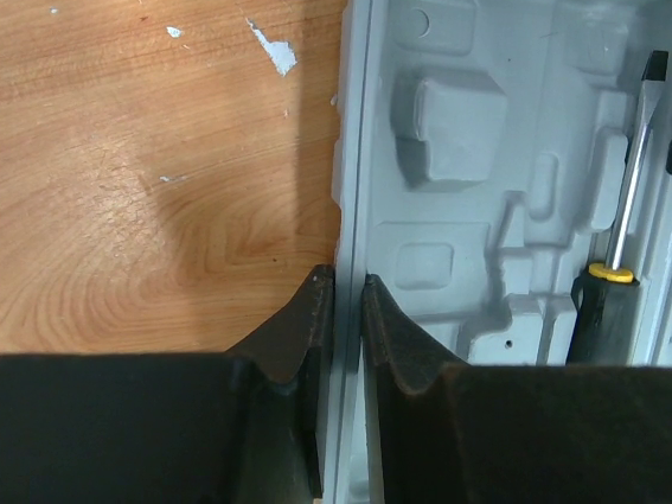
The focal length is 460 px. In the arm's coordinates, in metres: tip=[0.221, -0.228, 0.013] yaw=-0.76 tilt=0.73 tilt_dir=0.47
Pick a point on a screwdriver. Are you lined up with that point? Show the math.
Screwdriver: pixel (605, 278)
Spot straight below the gripper: (343, 276)
Offset right in the image ≈ 0.088 m
Offset up in the image ≈ 0.000 m
Image right, in the arm's axes = (cos(yaw), sin(yaw)) = (cos(-0.76), sin(-0.76)) = (0.725, -0.689)
Image up, in the arm's axes = (-sin(yaw), cos(yaw)) = (0.689, 0.725)
Move = offset right × image right + offset up × image up = 0.088 × (0.725, -0.689) + 0.000 × (0.689, 0.725) = (0.064, -0.061) m
Goal = tip + move = (0.221, -0.228) + (0.064, -0.061) = (0.285, -0.289) m
Length of the move = √(0.064² + (-0.061)²) = 0.088 m
Lined up (within 0.02 m)? 0.088 ≥ 0.02, so no
